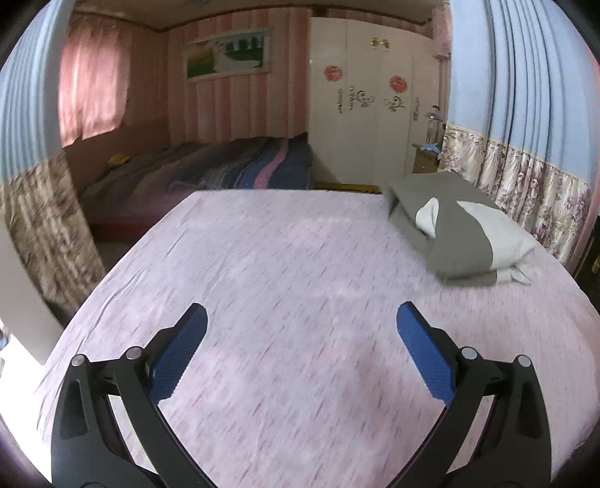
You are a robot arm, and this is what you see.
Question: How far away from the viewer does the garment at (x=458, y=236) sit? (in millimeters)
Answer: I'd estimate 290 millimeters.

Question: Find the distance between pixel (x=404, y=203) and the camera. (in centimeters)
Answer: It's 41.4 centimeters away.

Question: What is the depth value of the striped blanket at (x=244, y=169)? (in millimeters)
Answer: Roughly 1521 millimeters.

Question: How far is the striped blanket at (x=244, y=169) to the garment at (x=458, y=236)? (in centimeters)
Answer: It comes to 146.4 centimeters.

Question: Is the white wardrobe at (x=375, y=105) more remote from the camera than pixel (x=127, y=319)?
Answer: Yes

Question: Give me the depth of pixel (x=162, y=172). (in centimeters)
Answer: Roughly 156.7 centimeters from the viewpoint.

